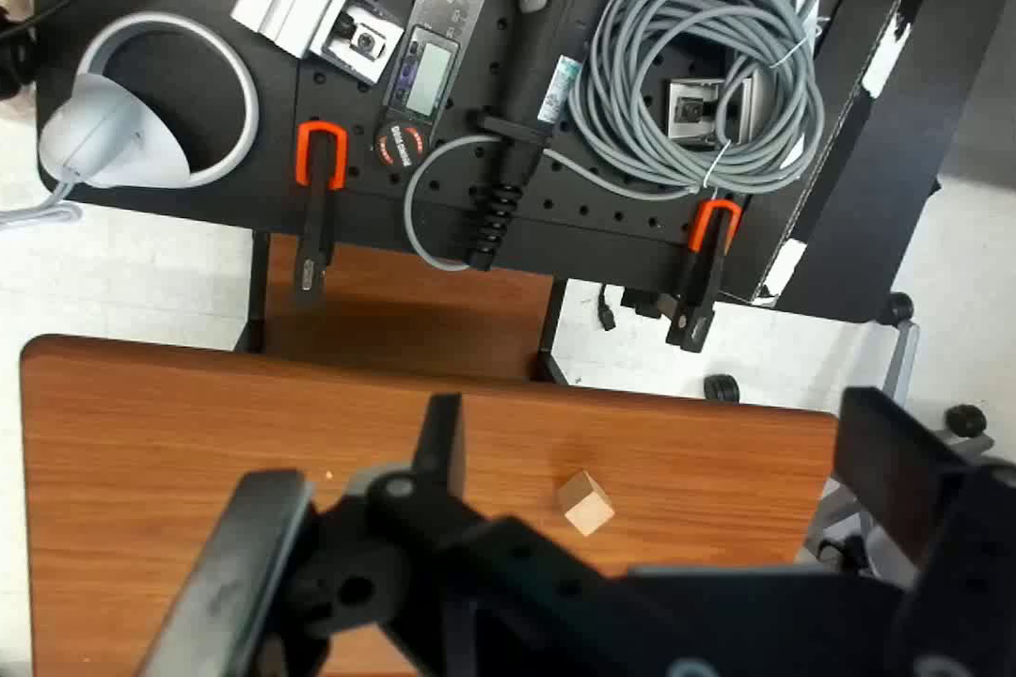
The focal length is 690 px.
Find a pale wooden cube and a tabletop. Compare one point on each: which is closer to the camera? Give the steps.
Pale wooden cube: at (587, 504), depth: about 51.2 cm
Tabletop: at (124, 471), depth: about 46.5 cm
Compare the depths: 46.5 < 51.2
Answer: tabletop
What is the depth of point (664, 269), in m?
0.501
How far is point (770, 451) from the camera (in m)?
0.562
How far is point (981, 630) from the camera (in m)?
0.077
